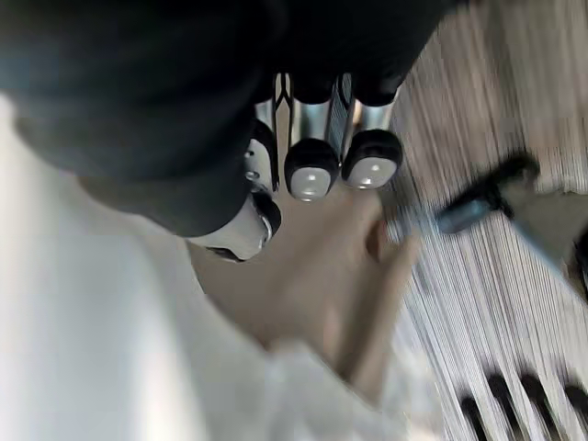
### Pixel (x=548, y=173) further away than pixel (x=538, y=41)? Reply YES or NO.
YES

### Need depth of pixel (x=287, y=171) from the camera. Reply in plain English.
Pixel (x=287, y=171) has a depth from the camera of 10.2 centimeters.

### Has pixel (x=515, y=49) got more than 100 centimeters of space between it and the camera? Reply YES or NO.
NO

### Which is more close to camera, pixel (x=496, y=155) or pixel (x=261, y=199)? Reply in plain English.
Comparing how far pixel (x=496, y=155) and pixel (x=261, y=199) are from the camera, the nearer is pixel (x=261, y=199).

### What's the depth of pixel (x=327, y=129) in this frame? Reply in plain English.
The depth of pixel (x=327, y=129) is 10.4 centimeters.

